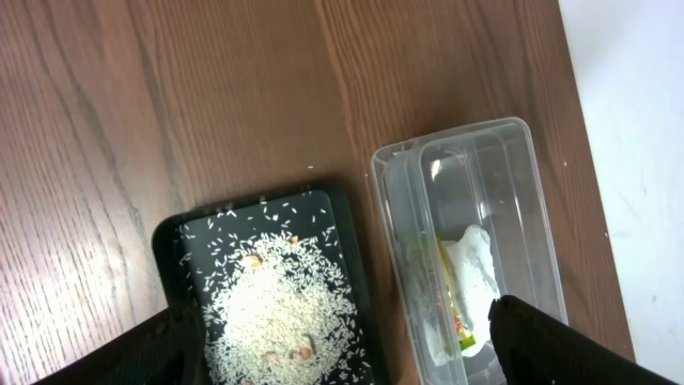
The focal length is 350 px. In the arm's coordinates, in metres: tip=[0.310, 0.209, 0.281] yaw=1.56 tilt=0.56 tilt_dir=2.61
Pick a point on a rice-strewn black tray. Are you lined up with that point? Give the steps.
Rice-strewn black tray: pixel (310, 209)
Spot straight below the gripper: (263, 228)
Error right in the picture ~ 0.051 m
Error up in the picture ~ 0.022 m
Picture right, in the arm's axes = (cos(yaw), sin(yaw)) = (cos(1.56), sin(1.56)) = (0.011, 1.000)
Picture up, in the arm's axes = (-sin(yaw), cos(yaw)) = (-1.000, 0.011)
Move = error right * picture right + error up * picture up = 0.051 * (0.011, 1.000) + 0.022 * (-1.000, 0.011) = (-0.021, 0.051) m
Goal = tip + move = (0.310, 0.209) + (-0.021, 0.051) = (0.289, 0.260) m
Distance to move = sqrt((-0.021)**2 + 0.051**2) = 0.055 m
Lined up (within 0.02 m)? 0.055 >= 0.02, so no
